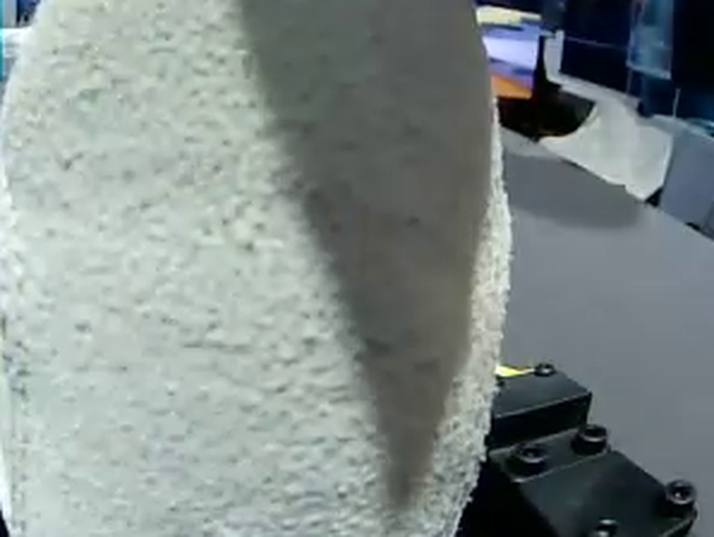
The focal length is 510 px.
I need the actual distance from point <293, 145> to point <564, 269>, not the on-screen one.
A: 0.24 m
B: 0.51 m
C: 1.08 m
A

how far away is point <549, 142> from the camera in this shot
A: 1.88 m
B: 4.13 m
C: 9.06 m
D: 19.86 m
A

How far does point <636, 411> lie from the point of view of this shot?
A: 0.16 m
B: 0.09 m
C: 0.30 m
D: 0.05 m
A

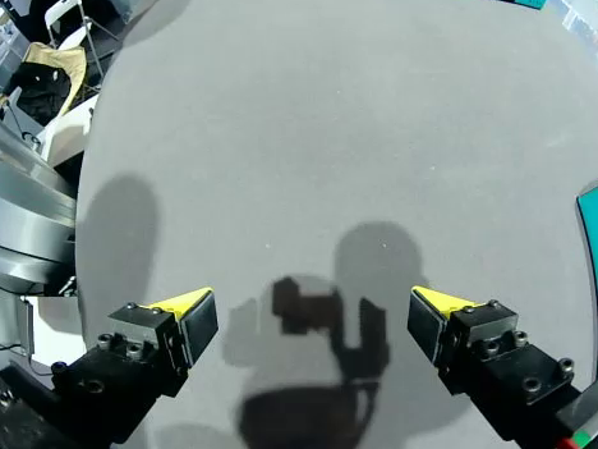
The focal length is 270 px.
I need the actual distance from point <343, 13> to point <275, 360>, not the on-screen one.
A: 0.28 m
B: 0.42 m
B

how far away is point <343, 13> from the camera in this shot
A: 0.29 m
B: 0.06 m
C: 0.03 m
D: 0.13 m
A

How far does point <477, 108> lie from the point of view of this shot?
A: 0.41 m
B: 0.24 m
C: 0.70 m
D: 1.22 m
B

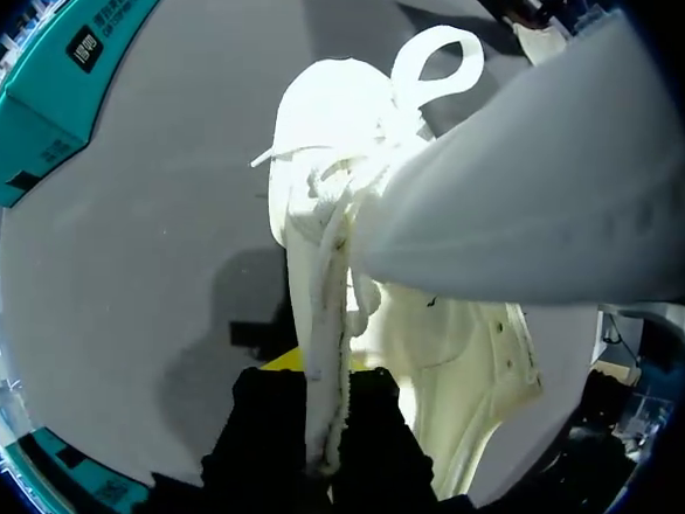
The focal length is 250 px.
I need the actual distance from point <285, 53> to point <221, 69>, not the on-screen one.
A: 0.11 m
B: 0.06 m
B

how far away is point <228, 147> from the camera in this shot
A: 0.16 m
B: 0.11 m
A

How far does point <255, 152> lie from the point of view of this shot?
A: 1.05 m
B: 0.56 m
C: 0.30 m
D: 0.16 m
D

